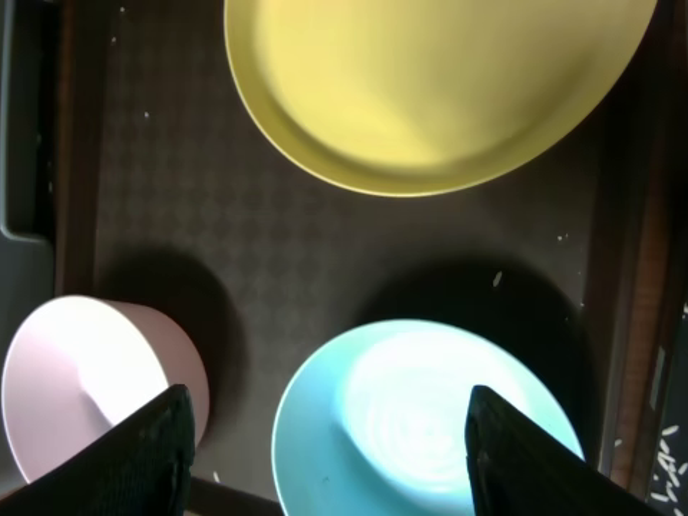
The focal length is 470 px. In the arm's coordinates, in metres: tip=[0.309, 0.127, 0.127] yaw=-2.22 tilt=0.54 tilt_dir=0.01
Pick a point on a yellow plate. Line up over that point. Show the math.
Yellow plate: pixel (409, 93)
Going straight down, the gripper lands at: (419, 332)
Error right in the image ≈ -0.007 m
Error up in the image ≈ 0.110 m
Image right, in the arm's axes = (cos(yaw), sin(yaw)) = (cos(-2.22), sin(-2.22)) = (-0.605, -0.797)
Image up, in the arm's axes = (-sin(yaw), cos(yaw)) = (0.797, -0.605)
Move = error right * image right + error up * image up = -0.007 * (-0.605, -0.797) + 0.110 * (0.797, -0.605) = (0.092, -0.061) m
Target = tip + move = (0.309, 0.127) + (0.092, -0.061) = (0.401, 0.066) m
Length of the move = sqrt(0.092^2 + (-0.061)^2) = 0.110 m
Lined up before the move (within 0.02 m)? 0.110 >= 0.02, so no
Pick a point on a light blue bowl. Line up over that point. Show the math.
Light blue bowl: pixel (354, 465)
Going straight down, the gripper lands at: (419, 332)
Error right in the image ≈ -0.031 m
Error up in the image ≈ -0.067 m
Image right, in the arm's axes = (cos(yaw), sin(yaw)) = (cos(-2.22), sin(-2.22)) = (-0.605, -0.797)
Image up, in the arm's axes = (-sin(yaw), cos(yaw)) = (0.797, -0.605)
Move = error right * image right + error up * image up = -0.031 * (-0.605, -0.797) + (-0.067) * (0.797, -0.605) = (-0.035, 0.065) m
Target = tip + move = (0.309, 0.127) + (-0.035, 0.065) = (0.274, 0.192) m
Length of the move = sqrt((-0.035)^2 + 0.065^2) = 0.074 m
Lined up before the move (within 0.02 m)? 0.074 >= 0.02, so no
